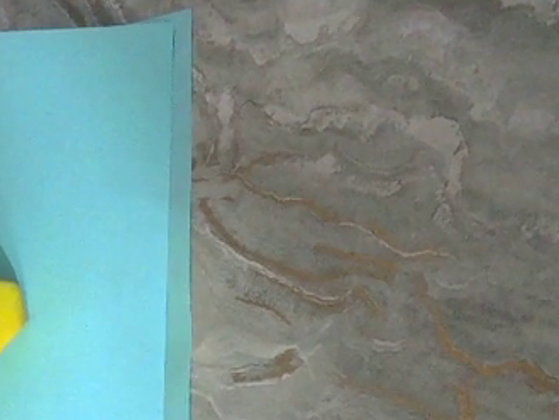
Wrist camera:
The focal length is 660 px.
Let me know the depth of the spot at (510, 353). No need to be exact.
approx. 5in
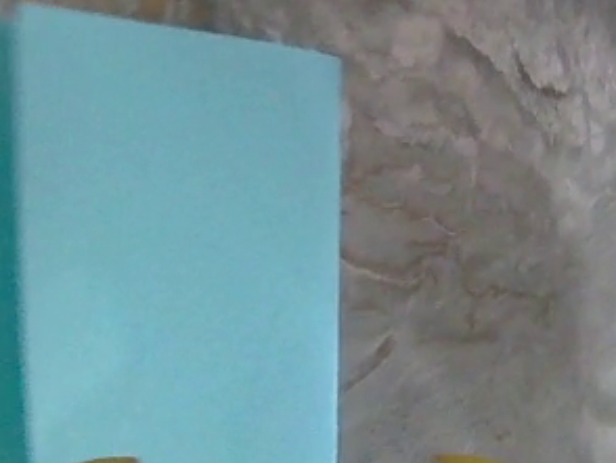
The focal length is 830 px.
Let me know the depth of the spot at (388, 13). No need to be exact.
approx. 9in
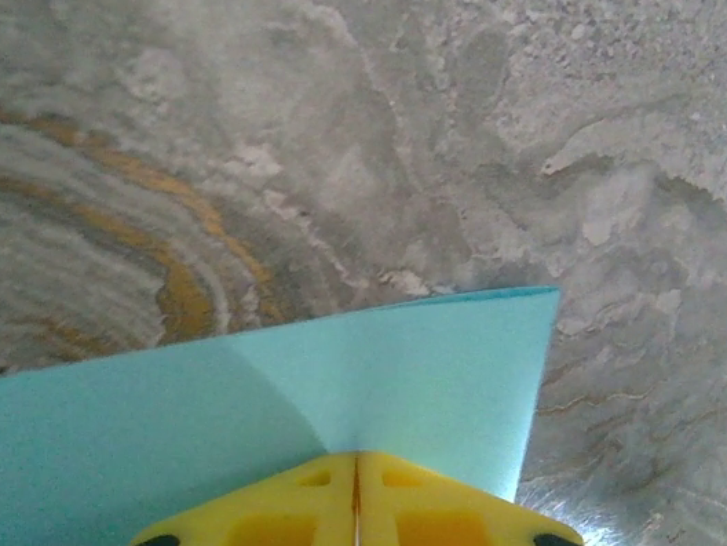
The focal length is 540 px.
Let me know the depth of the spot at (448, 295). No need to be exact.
approx. 4in
